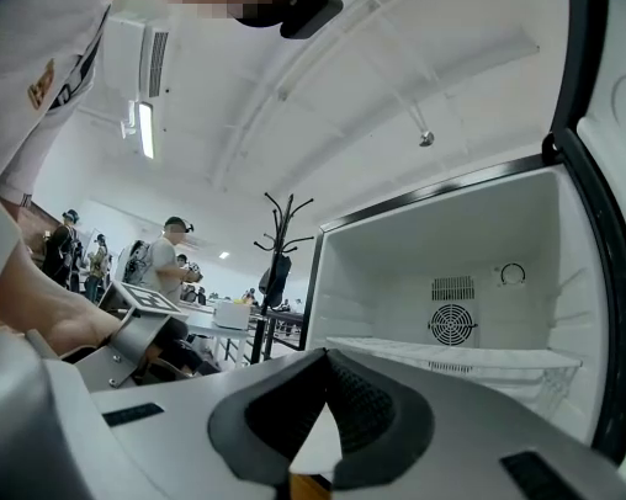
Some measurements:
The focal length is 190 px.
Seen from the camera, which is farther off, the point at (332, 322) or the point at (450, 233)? The point at (332, 322) is more distant.
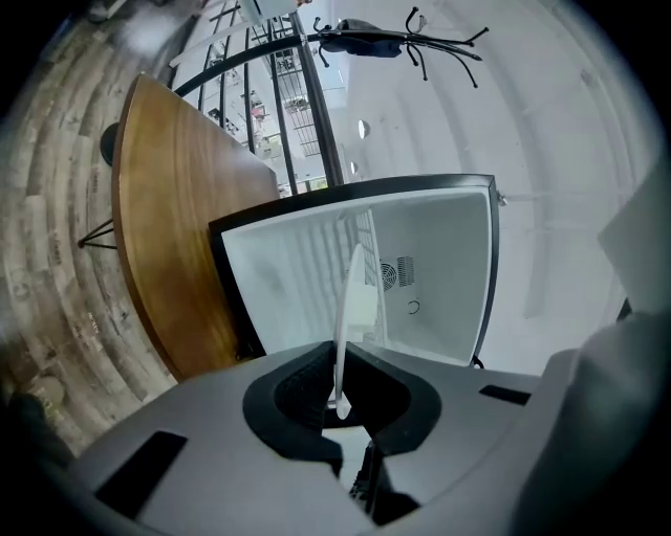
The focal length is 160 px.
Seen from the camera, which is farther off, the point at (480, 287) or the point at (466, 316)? The point at (466, 316) is more distant.
